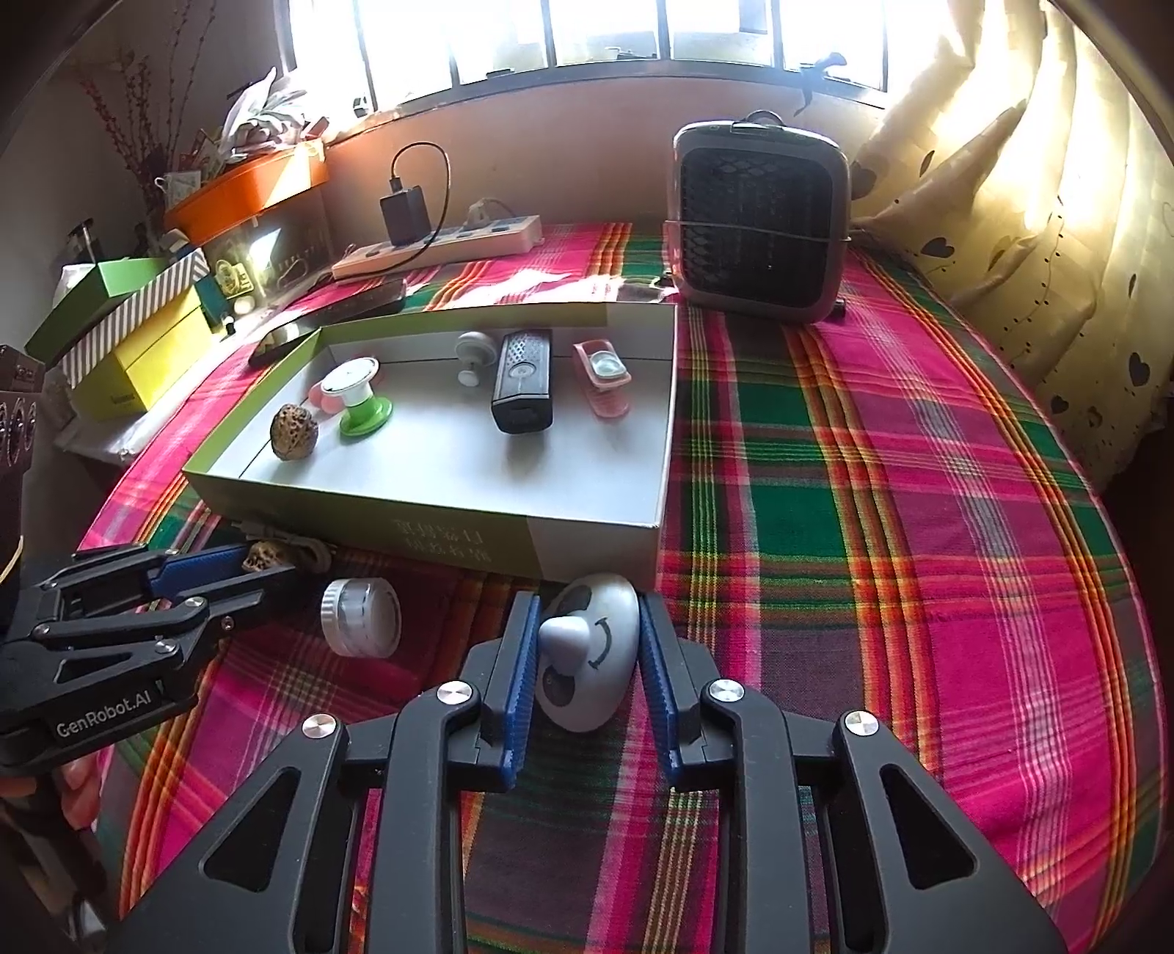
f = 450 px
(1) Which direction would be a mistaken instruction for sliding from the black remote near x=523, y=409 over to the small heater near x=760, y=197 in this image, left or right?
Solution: left
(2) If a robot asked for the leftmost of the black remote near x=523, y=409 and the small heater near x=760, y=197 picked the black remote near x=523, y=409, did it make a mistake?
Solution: no
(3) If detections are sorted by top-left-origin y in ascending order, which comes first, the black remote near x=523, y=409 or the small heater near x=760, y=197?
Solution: the small heater
